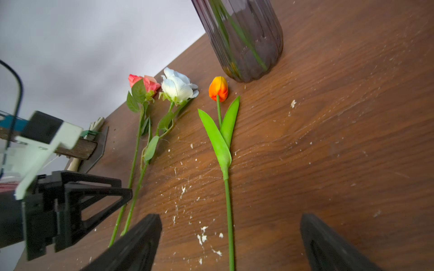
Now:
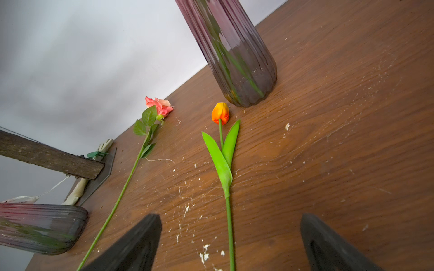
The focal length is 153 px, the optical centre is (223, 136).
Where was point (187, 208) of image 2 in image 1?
[184, 189]
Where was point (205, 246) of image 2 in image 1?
[203, 228]
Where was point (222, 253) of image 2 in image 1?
[221, 235]
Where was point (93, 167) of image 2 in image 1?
[85, 146]
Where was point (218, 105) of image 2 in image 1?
[215, 80]
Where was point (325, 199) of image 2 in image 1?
[333, 182]
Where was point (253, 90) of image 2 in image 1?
[256, 62]
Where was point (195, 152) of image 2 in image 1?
[191, 131]
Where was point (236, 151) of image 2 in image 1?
[235, 131]
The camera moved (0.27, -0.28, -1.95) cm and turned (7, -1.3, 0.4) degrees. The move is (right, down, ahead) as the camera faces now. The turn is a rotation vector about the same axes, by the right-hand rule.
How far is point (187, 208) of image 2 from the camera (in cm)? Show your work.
Match in image 1: (184, 189)
Lens distortion: small, but non-square pixels can throw off triangulation
Estimated depth ≈ 24.0 cm
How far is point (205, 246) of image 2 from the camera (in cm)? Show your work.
Match in image 1: (203, 228)
Lens distortion: small, but non-square pixels can throw off triangulation
Estimated depth ≈ 19.1 cm
